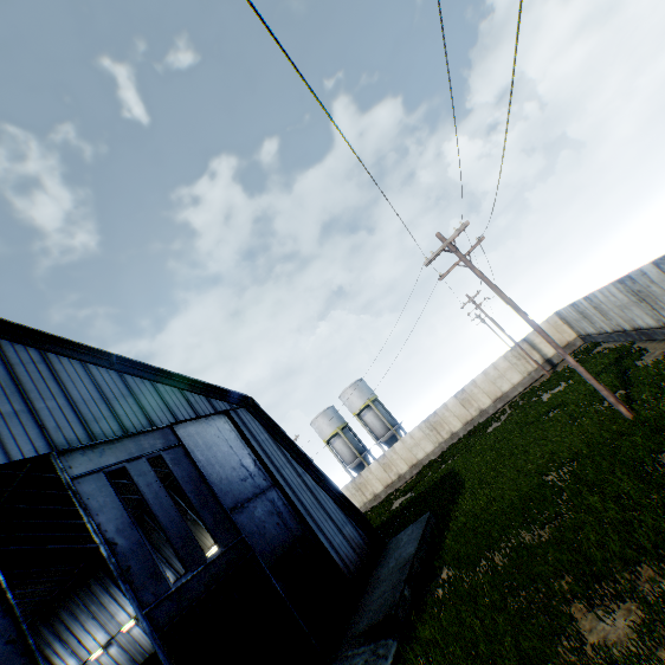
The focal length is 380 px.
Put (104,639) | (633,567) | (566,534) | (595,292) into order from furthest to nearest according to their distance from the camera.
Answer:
(104,639)
(595,292)
(566,534)
(633,567)

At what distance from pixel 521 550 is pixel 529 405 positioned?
60.6ft

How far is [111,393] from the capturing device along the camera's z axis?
1507 centimetres

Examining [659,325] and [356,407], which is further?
[356,407]

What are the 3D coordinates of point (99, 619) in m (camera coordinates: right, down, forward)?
(-16.93, 20.96, 26.53)

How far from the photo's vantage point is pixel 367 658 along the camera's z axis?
11.3 meters

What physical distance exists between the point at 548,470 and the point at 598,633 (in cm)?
853

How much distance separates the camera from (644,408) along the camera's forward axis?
12.9 m

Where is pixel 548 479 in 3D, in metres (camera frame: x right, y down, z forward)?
(8.08, 5.57, 13.90)

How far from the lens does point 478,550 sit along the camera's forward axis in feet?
42.6

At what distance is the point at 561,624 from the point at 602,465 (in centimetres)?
583

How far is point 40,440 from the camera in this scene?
11.7 m

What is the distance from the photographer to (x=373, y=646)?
11687 millimetres

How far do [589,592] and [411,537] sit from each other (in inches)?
451

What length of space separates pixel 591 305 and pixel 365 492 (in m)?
29.0

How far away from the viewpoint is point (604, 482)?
10.2 m

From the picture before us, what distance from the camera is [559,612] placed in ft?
25.3

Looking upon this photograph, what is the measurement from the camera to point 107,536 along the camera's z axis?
35.5ft

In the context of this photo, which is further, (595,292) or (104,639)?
(104,639)

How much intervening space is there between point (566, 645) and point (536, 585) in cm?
218

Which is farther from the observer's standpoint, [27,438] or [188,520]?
[188,520]

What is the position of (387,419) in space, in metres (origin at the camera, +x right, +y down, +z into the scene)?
(6.94, 11.23, 47.50)

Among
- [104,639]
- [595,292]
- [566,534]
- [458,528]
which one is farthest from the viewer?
[104,639]
